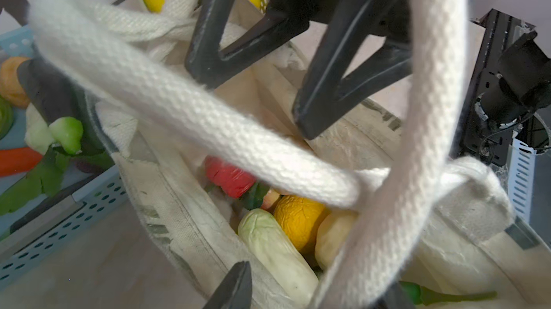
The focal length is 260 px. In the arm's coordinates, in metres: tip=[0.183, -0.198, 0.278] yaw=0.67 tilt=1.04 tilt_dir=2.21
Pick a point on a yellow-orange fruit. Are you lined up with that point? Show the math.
Yellow-orange fruit: pixel (299, 217)
Going straight down, the gripper lands at: (293, 295)
Gap right in the image ~ 0.006 m
Gap up in the image ~ 0.072 m
Image right, in the arm's axes = (cos(yaw), sin(yaw)) = (cos(0.67), sin(0.67)) = (0.784, 0.621)
Image up, in the arm's axes = (-sin(yaw), cos(yaw)) = (-0.621, 0.784)
Move = gap right * image right + gap up * image up = 0.006 * (0.784, 0.621) + 0.072 * (-0.621, 0.784) = (-0.040, 0.060) m
Goal = tip + move = (0.183, -0.198) + (-0.040, 0.060) = (0.143, -0.138) m
Distance to move = sqrt((-0.040)**2 + 0.060**2) = 0.072 m
Lined up (within 0.02 m)? 0.072 >= 0.02, so no
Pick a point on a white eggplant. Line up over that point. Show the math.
White eggplant: pixel (275, 253)
Going straight down, the gripper lands at: (293, 295)
Gap right in the image ~ -0.018 m
Gap up in the image ~ 0.032 m
Image right, in the arm's axes = (cos(yaw), sin(yaw)) = (cos(0.67), sin(0.67)) = (0.784, 0.621)
Image up, in the arm's axes = (-sin(yaw), cos(yaw)) = (-0.621, 0.784)
Move = gap right * image right + gap up * image up = -0.018 * (0.784, 0.621) + 0.032 * (-0.621, 0.784) = (-0.034, 0.014) m
Goal = tip + move = (0.183, -0.198) + (-0.034, 0.014) = (0.149, -0.184) m
Distance to move = sqrt((-0.034)**2 + 0.014**2) = 0.037 m
Already lined up (within 0.02 m)? 0.037 >= 0.02, so no
